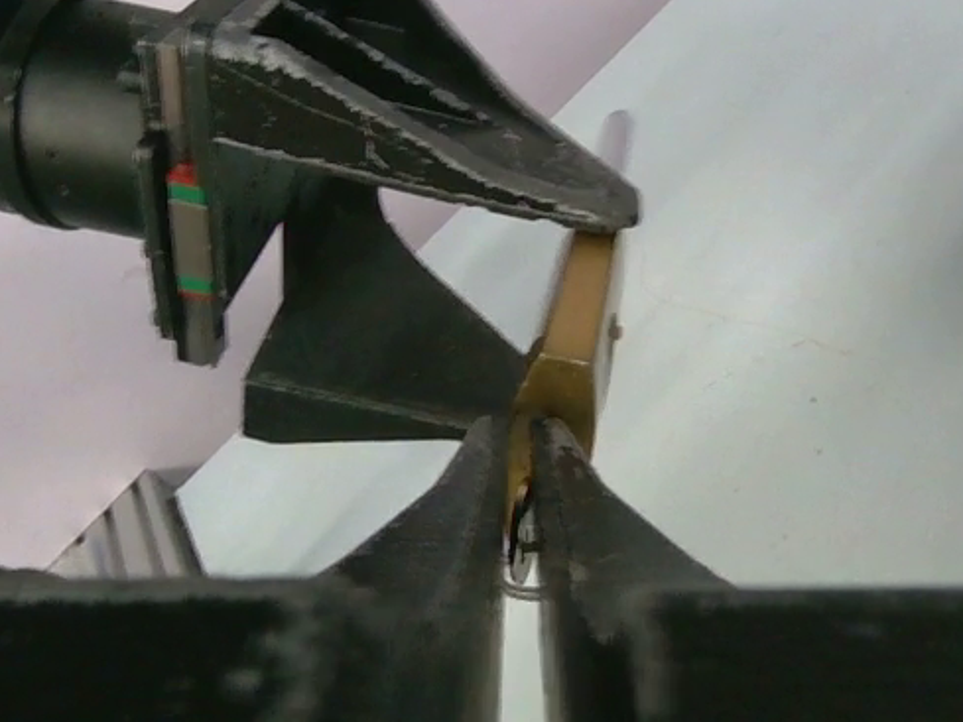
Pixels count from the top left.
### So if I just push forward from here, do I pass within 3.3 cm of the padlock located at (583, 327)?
Yes

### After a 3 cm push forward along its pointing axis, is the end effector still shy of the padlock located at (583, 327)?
No

